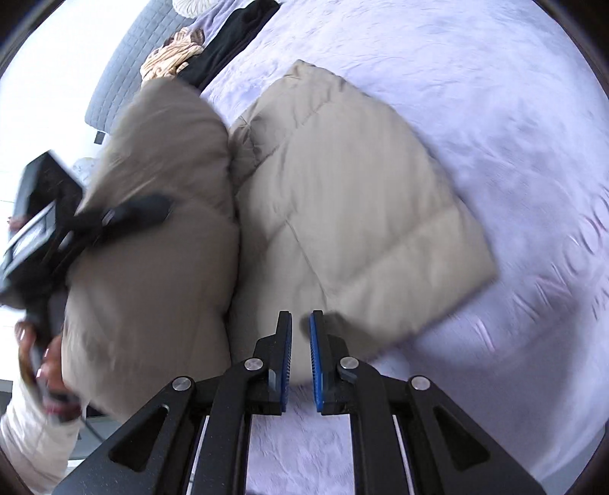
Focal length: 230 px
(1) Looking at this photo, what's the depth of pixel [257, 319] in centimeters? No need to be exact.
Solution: Approximately 17 cm
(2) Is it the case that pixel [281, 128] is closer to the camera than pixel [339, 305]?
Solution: No
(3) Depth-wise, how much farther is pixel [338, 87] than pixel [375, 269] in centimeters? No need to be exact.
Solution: Approximately 3 cm
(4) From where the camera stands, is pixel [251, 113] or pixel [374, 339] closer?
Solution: Pixel [374, 339]
